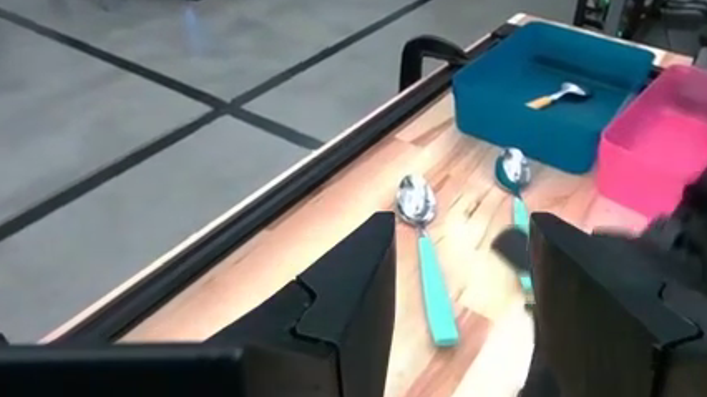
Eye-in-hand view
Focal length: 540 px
finger-to-teal handle seen at (435, 294) gap (centimeters)	33.6
distance, fingertips to the teal-handled spoon seen at (417, 201) (centimeters)	41.2
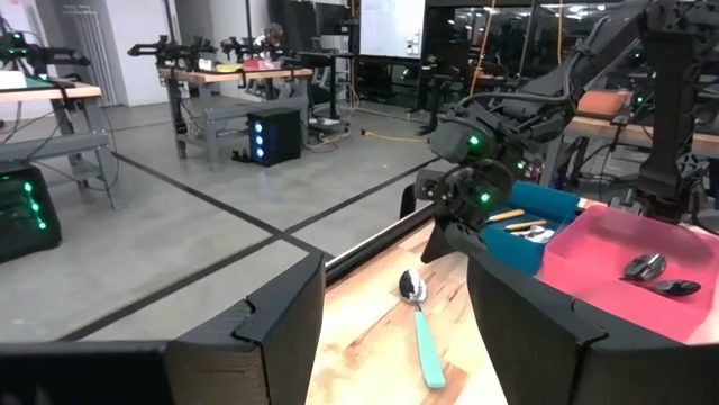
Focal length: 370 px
finger-to-teal-handled spoon seen at (412, 287) gap (centimeters)	41.1
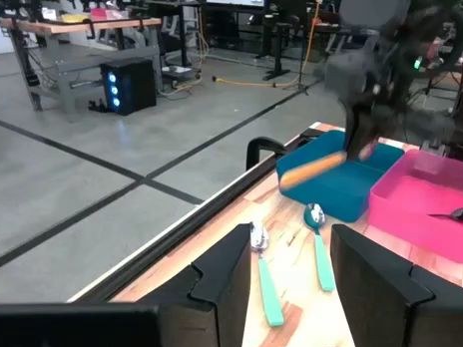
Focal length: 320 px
finger-to-teal handle seen at (268, 289) gap (centimeters)	34.8
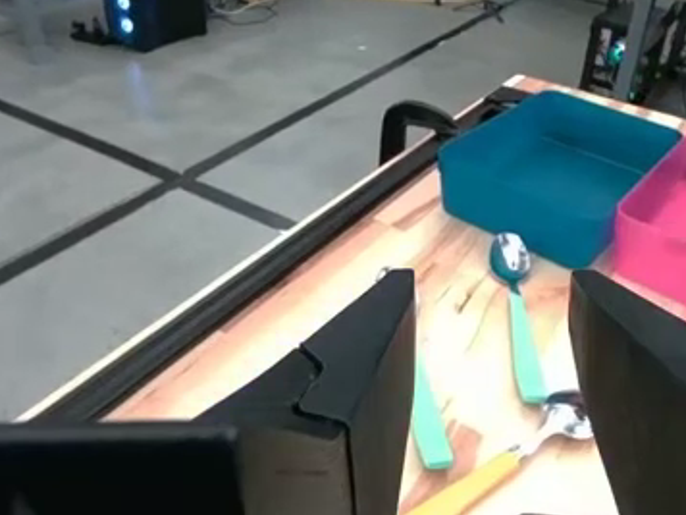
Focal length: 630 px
finger-to-teal handle seen at (530, 382) gap (centimeters)	37.4
